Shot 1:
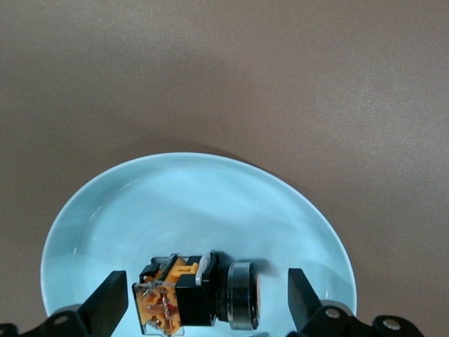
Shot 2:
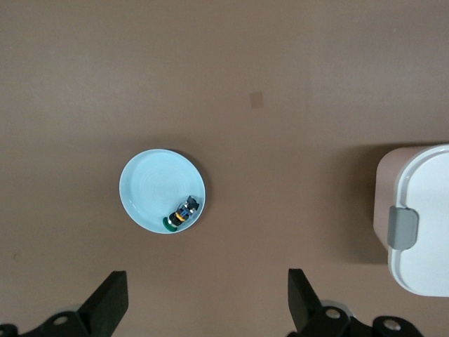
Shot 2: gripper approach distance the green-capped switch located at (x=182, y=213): 381 mm
